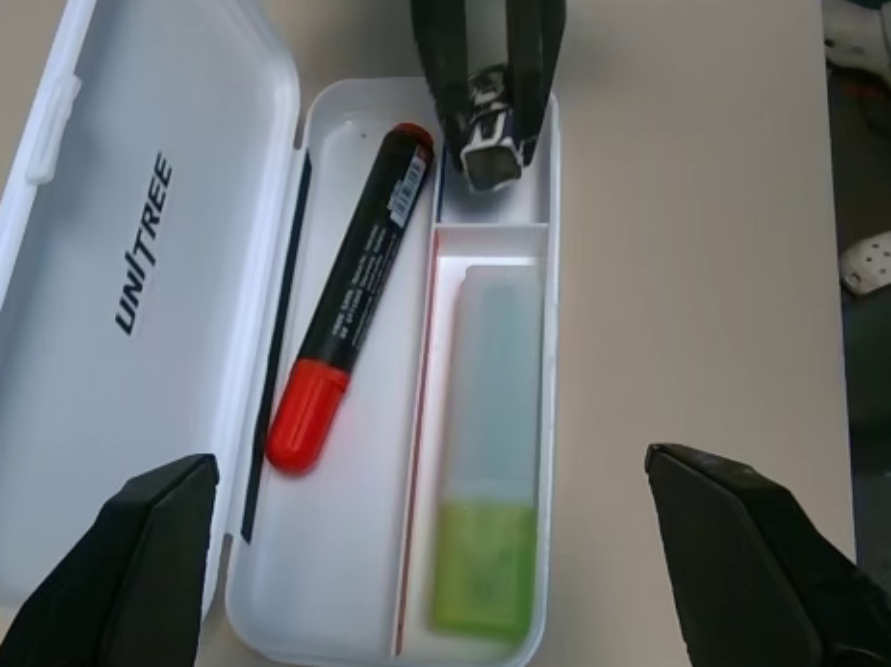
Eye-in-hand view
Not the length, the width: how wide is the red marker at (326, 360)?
1.6 cm.
